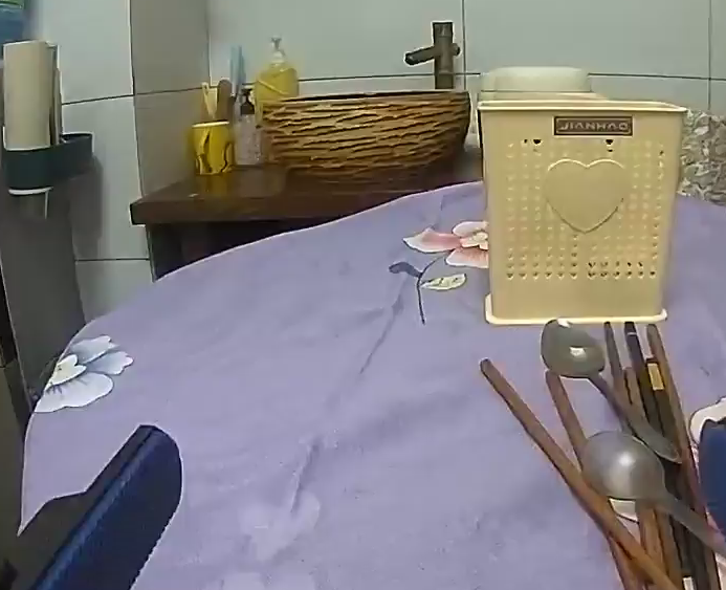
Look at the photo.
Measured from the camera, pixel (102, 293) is 46.7 in away.
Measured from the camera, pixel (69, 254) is 44.8 in away.
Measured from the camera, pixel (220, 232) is 43.6 in away.
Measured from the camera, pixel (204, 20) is 53.5 in away.
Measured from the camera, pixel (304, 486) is 11.3 in away.
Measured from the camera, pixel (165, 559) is 9.4 in away.
